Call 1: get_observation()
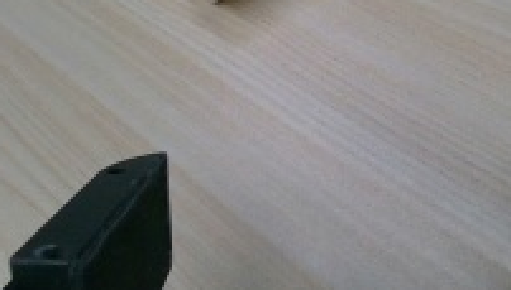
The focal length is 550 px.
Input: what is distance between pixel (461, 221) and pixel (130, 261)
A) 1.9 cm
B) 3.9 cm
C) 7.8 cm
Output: C)
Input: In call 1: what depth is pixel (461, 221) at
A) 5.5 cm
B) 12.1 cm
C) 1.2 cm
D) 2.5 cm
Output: B)
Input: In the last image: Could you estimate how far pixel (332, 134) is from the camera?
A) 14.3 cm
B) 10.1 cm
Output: A)
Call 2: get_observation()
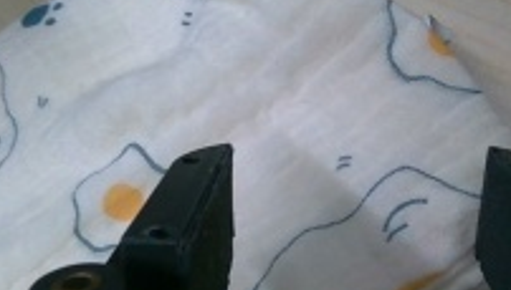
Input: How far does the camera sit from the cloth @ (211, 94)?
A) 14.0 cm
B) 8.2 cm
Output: A)
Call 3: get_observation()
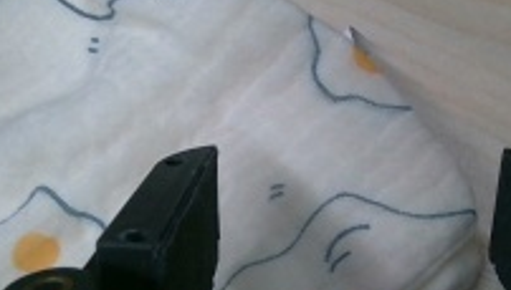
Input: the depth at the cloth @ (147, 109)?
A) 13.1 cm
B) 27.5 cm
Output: A)
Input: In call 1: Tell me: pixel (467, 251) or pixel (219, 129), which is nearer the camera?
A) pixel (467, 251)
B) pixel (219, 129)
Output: A)
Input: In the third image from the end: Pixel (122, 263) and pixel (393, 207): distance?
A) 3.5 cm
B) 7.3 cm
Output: B)
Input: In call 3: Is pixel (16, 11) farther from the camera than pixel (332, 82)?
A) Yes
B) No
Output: A)
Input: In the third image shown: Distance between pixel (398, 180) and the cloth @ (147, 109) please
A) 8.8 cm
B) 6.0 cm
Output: B)
